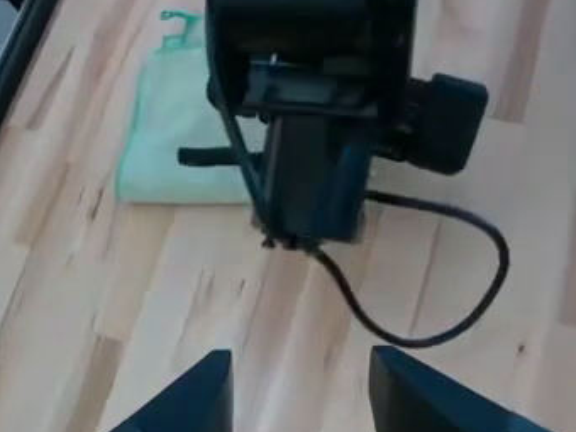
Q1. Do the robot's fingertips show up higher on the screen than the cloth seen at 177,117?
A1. no

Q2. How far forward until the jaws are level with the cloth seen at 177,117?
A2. 438mm

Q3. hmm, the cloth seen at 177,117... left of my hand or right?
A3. left

